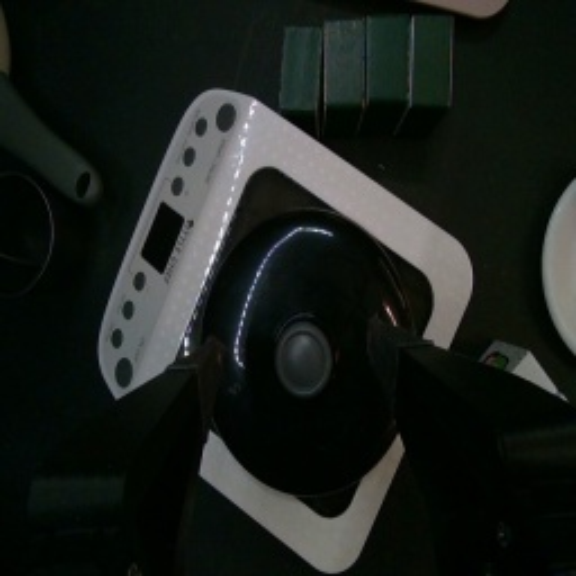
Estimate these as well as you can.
Seen from the camera, the spot at (48,516) lies at a depth of 2.7 inches.
Seen from the camera, the spot at (52,502) lies at a depth of 2.7 inches.
Seen from the camera, the spot at (547,446) lies at a depth of 2.8 inches.
Seen from the camera, the spot at (527,457) lies at a depth of 2.8 inches.
Seen from the camera, the spot at (520,455) lies at a depth of 2.8 inches.
The direct distance between the spot at (527,457) and the spot at (547,446) works out to 0.2 inches.
